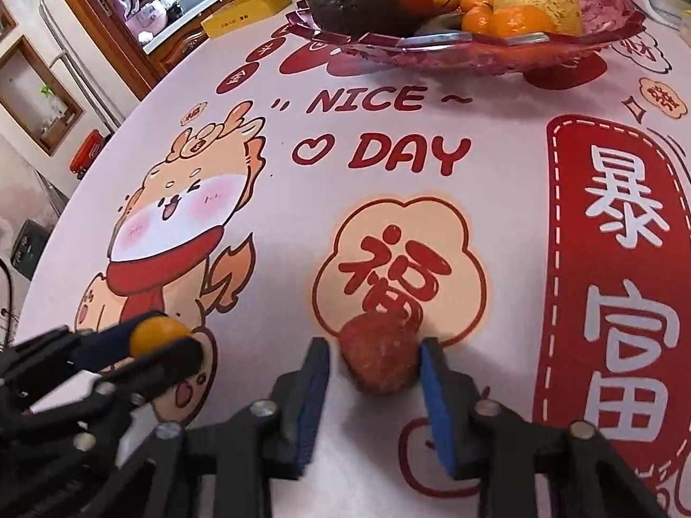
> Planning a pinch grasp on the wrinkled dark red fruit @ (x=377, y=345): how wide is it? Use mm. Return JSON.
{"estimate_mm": 26}
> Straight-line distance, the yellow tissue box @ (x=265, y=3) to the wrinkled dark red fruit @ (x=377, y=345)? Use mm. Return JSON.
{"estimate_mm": 603}
